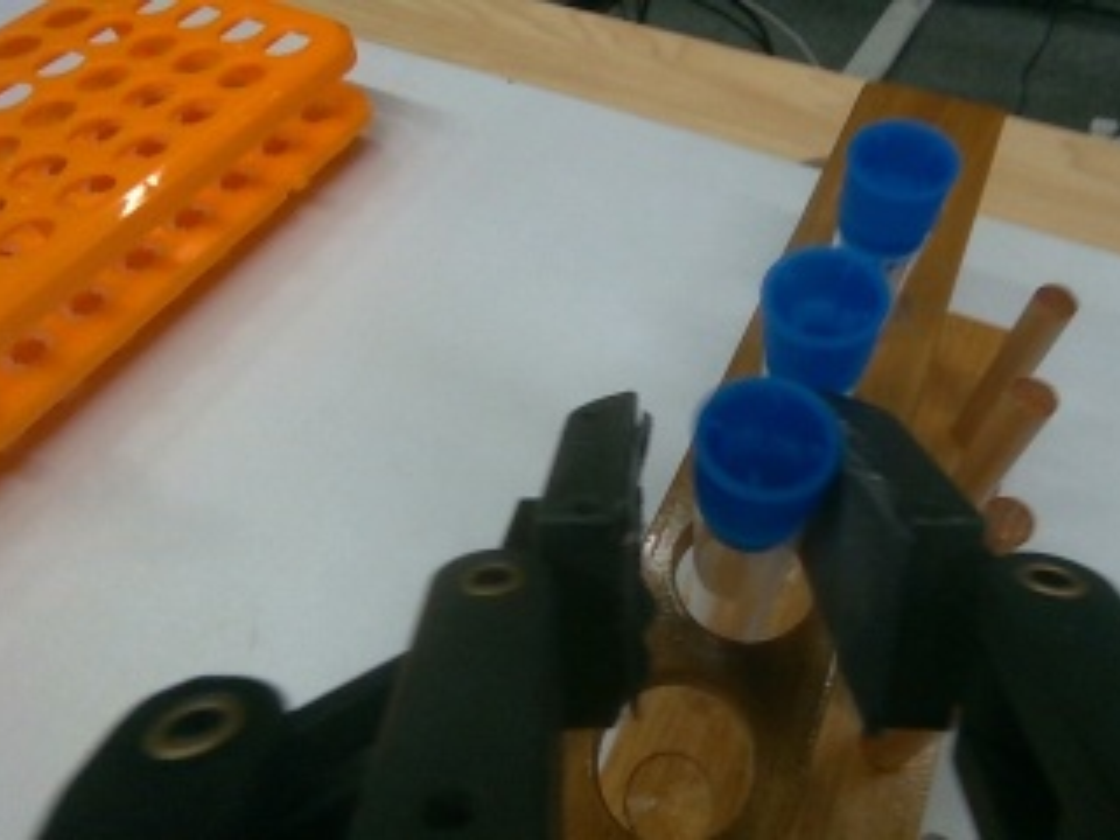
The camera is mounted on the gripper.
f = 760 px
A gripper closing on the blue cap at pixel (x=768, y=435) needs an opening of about 16 mm.
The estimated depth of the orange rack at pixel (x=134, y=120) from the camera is 250 mm.
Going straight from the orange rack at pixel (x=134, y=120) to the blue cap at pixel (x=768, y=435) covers 267 mm.
